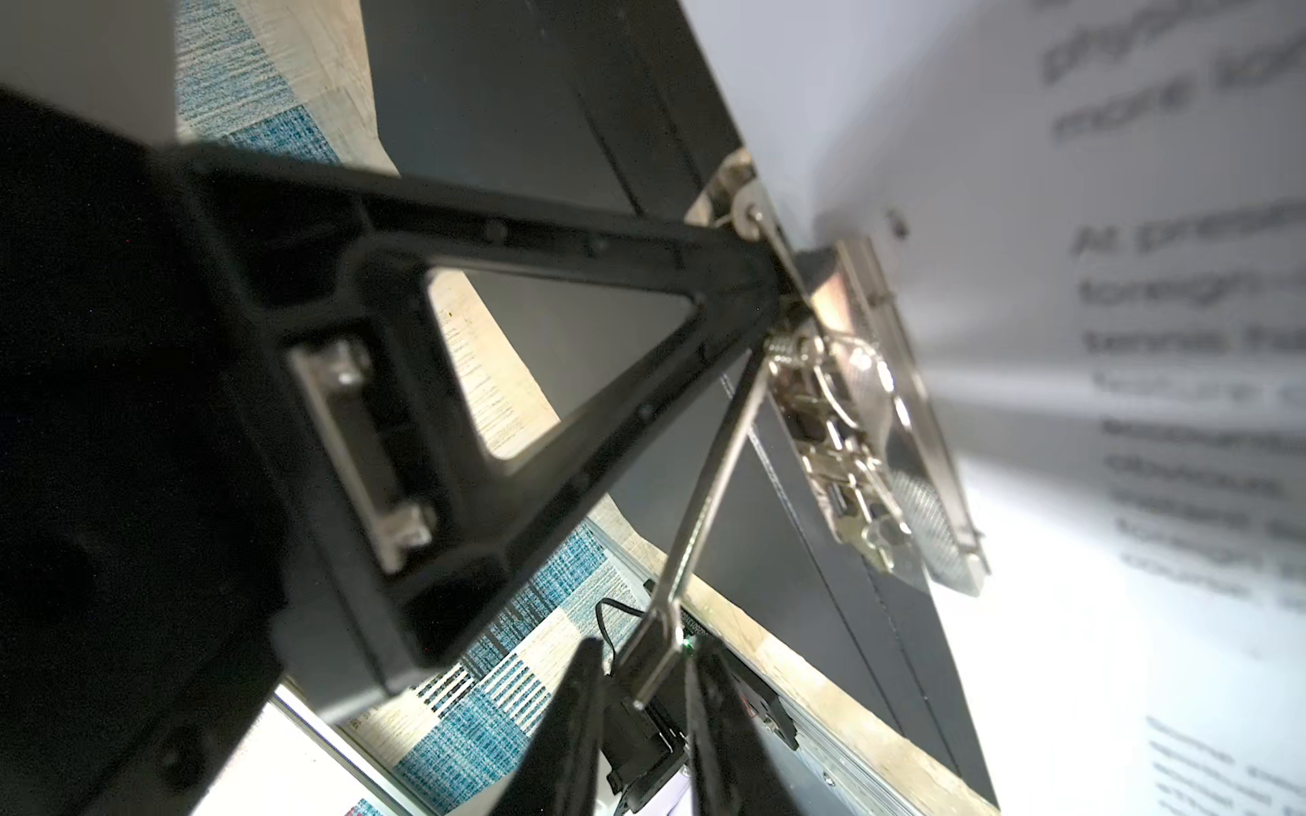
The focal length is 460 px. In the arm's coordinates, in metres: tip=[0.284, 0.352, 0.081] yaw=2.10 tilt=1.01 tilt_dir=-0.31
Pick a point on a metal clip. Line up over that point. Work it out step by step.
Metal clip: at (862, 437)
Going straight down, the gripper lands at: (811, 489)
Offset right in the image ≈ 0.000 m
Offset up in the image ≈ 0.024 m
Image right, in the arm's axes = (cos(yaw), sin(yaw)) = (cos(2.10), sin(2.10)) = (-0.505, 0.863)
Image up, in the arm's axes = (-sin(yaw), cos(yaw)) = (-0.863, -0.505)
Move = offset right * image right + offset up * image up = 0.000 * (-0.505, 0.863) + 0.024 * (-0.863, -0.505) = (-0.021, -0.012) m
Target = tip + move = (0.284, 0.352) + (-0.021, -0.012) = (0.263, 0.340) m
Length of the move = sqrt((-0.021)^2 + (-0.012)^2) = 0.024 m
Lined up already (within 0.02 m)? 0.024 >= 0.02, so no
